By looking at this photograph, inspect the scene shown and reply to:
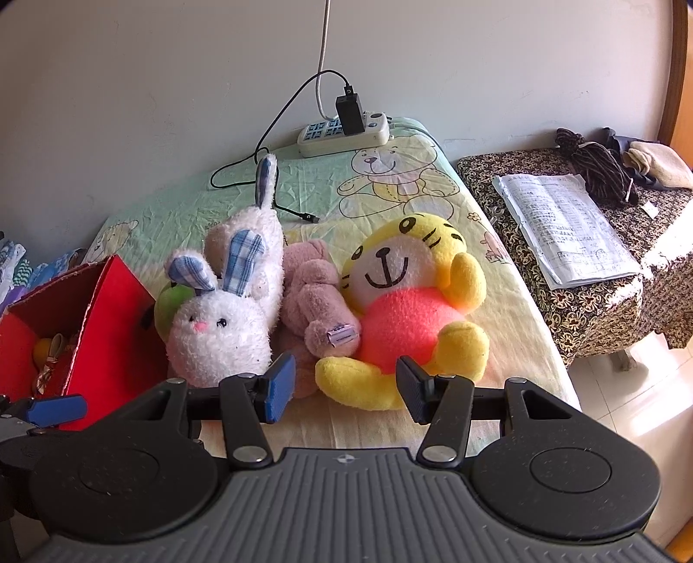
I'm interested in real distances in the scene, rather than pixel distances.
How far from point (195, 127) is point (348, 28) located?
0.356 m

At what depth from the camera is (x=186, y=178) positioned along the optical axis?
631 mm

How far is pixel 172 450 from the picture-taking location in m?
0.052

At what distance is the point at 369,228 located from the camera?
39.9cm

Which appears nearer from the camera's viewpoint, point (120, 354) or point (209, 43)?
point (120, 354)

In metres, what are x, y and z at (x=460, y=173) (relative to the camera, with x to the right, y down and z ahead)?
(0.253, -0.242, 0.670)

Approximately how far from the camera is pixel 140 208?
608mm

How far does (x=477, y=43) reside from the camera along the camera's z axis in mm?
479

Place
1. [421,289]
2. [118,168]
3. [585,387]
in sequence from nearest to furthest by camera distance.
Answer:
[421,289] < [118,168] < [585,387]

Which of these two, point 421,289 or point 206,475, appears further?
point 421,289

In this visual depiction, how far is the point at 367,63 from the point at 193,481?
646 millimetres

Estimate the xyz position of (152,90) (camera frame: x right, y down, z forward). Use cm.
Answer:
(-38.5, -37.4, 46.7)

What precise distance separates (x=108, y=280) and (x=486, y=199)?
0.624m

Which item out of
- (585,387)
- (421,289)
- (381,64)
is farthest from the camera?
(585,387)

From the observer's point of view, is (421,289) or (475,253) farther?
(475,253)

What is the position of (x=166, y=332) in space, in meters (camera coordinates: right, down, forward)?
(-0.156, 0.044, 0.244)

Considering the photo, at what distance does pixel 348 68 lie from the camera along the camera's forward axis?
514 millimetres

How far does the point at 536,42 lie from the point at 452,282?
657 mm

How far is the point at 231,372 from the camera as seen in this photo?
0.654 ft

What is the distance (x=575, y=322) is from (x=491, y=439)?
30.7cm

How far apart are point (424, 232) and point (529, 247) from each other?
0.330 m

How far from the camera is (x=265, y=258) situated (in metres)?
0.239

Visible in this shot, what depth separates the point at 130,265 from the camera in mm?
470
